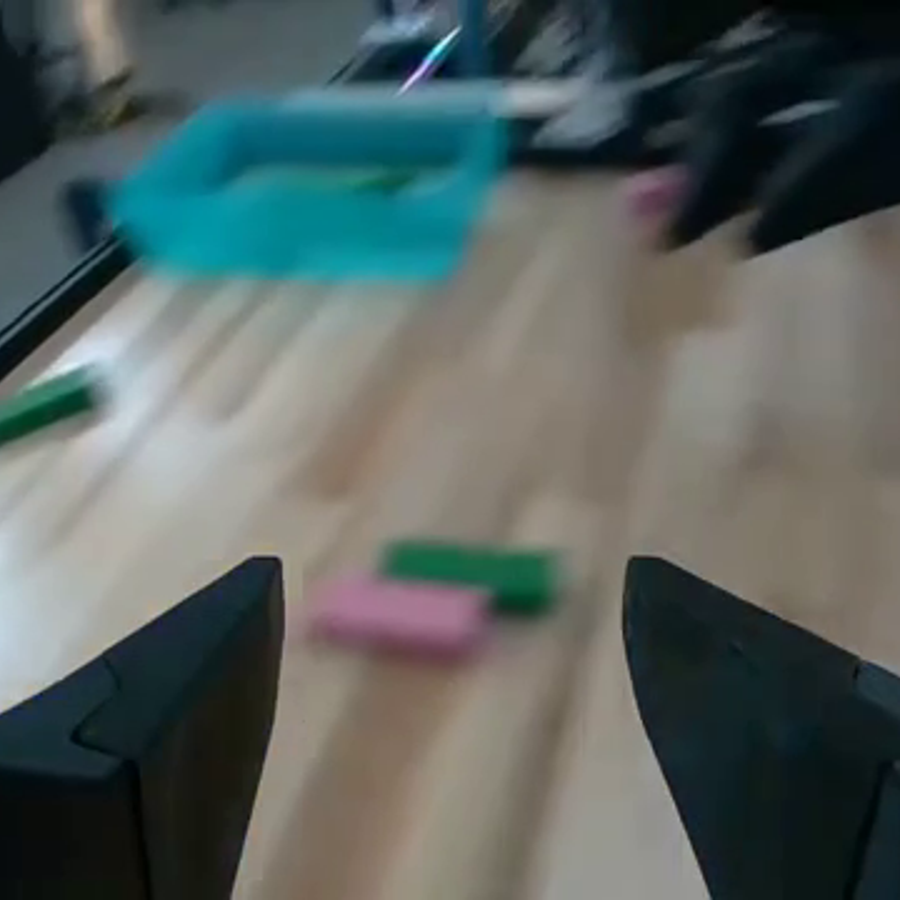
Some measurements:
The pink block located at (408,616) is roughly 3cm across.
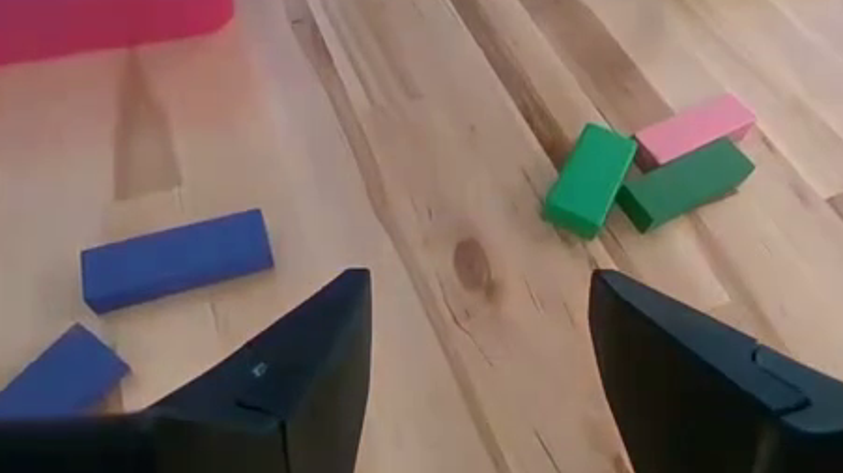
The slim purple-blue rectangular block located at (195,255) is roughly 3cm across.
